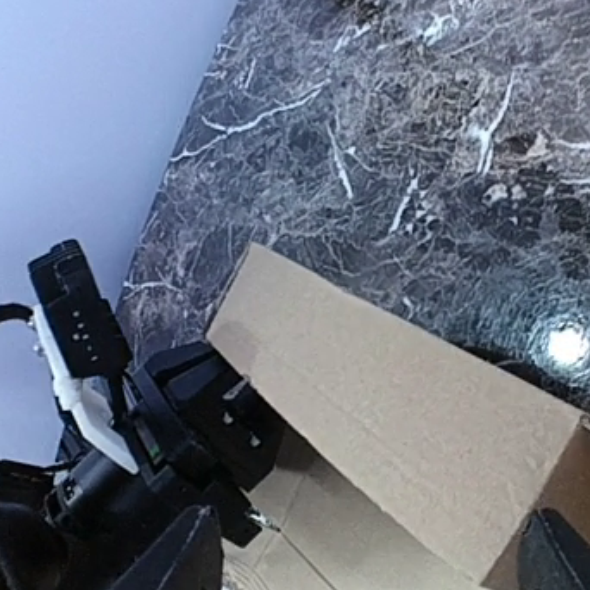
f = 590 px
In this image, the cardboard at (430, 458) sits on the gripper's right.
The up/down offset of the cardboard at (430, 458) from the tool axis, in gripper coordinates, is 0.03 metres down.
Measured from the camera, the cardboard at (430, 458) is 0.15 metres away.
